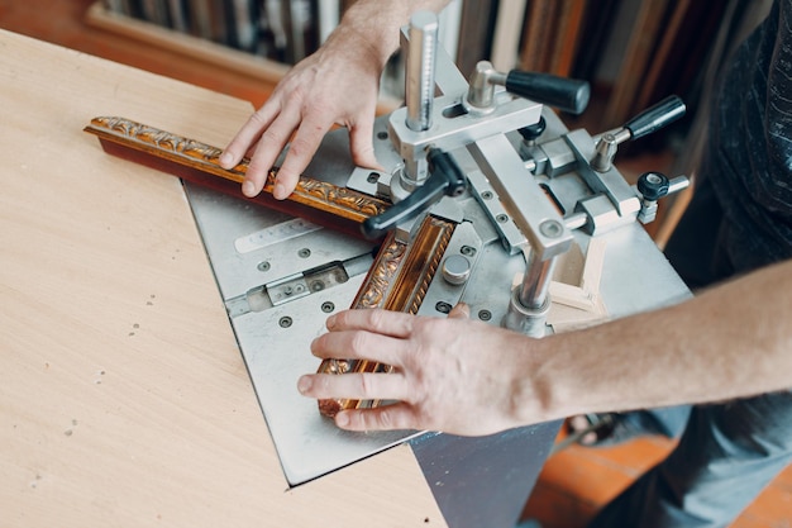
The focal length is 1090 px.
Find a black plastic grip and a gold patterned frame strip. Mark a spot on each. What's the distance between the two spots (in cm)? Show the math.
Black plastic grip: at (420, 195), depth: about 83.7 cm
Gold patterned frame strip: at (224, 180), depth: about 101.4 cm
Gap across the image: about 18.0 cm
Depth gap = 101.4 - 83.7 = 17.7 cm
Distance = sqrt(gap across the image^2 + depth gap^2) = sqrt(18.0^2 + 17.7^2) = 25.2 cm
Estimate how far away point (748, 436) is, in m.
1.17
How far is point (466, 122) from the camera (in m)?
0.85
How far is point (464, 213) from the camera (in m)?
1.00
